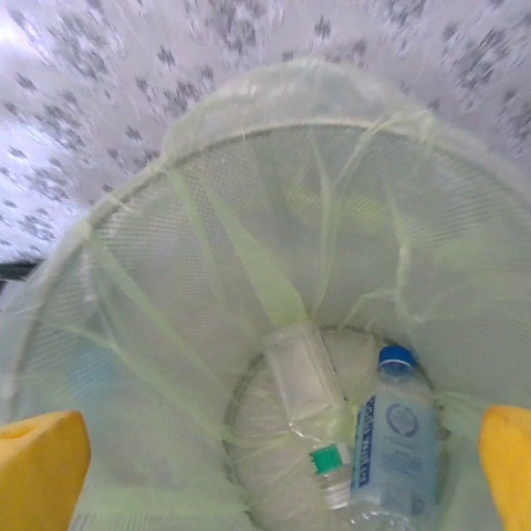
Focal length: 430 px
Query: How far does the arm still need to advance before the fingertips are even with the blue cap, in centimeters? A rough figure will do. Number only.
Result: 27
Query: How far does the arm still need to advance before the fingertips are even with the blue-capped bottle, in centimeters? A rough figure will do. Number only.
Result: 19
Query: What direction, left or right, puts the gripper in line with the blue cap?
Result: right
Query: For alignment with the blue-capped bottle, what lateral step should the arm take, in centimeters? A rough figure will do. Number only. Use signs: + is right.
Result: +10
